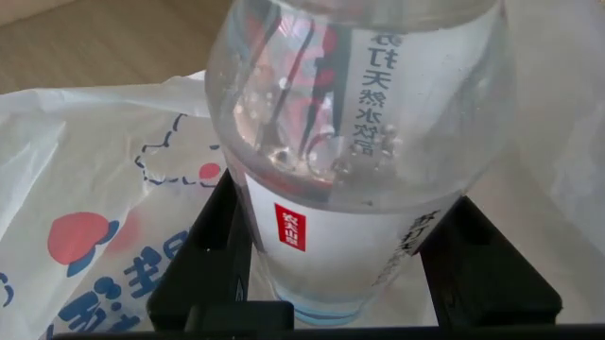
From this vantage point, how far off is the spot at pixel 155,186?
The distance from the camera to the spot at pixel 155,186 comes out to 6.9 inches.
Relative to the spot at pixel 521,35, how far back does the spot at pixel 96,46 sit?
Along the optical axis, the spot at pixel 96,46 is offset behind the spot at pixel 521,35 by 2.0 inches.
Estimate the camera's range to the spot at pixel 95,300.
The spot at pixel 95,300 appears at a camera distance of 6.6 inches.
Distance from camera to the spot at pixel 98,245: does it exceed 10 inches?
No.
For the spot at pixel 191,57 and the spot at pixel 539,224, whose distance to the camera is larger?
Measured from the camera, the farther of the spot at pixel 191,57 and the spot at pixel 539,224 is the spot at pixel 191,57.
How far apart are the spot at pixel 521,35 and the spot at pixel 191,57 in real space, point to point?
The distance from the spot at pixel 521,35 to the spot at pixel 191,57 is 11.3 inches.
